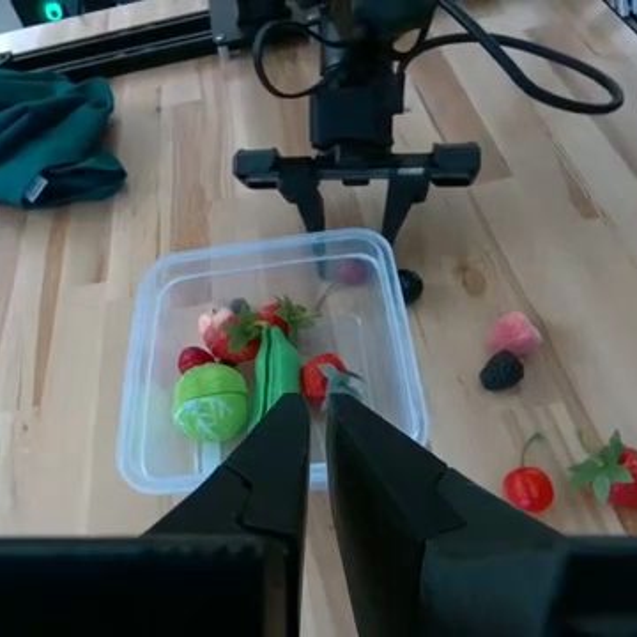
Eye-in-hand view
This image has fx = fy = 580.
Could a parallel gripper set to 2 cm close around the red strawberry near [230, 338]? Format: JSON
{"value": false}
